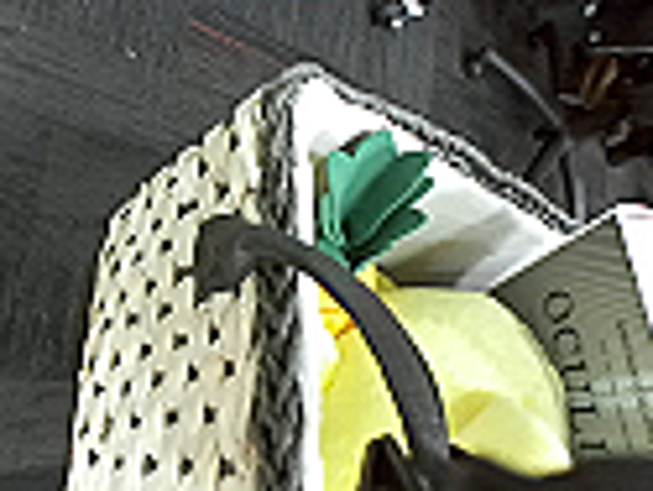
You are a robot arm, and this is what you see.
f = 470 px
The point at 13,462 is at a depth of 22 in.
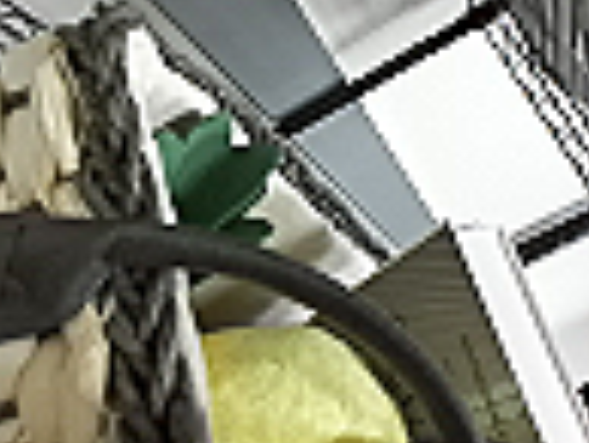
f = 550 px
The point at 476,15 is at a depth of 28 in.
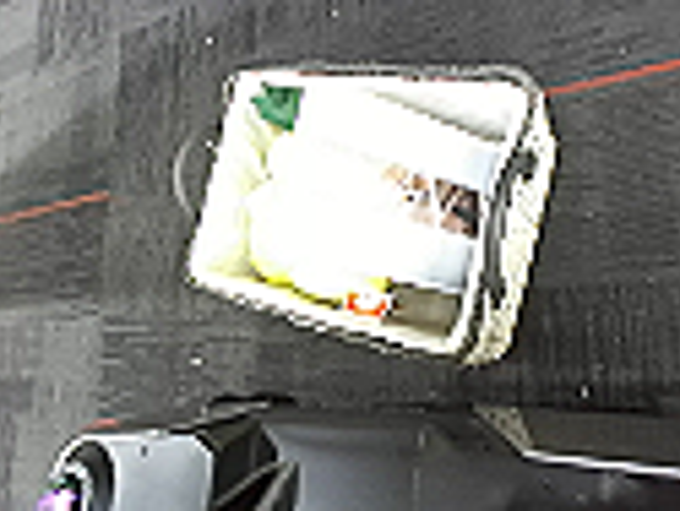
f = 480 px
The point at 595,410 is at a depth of 20 in.
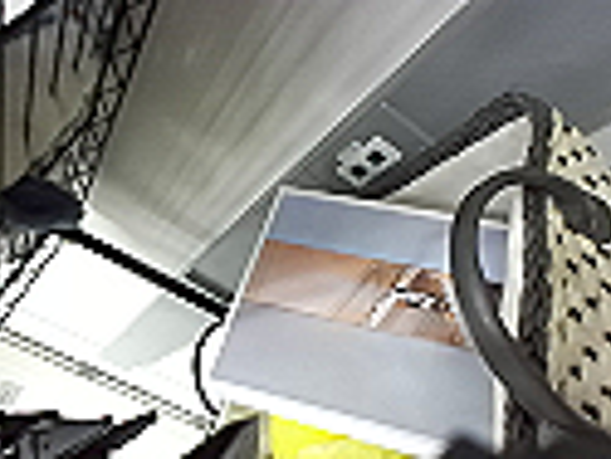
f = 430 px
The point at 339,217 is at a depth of 13 in.
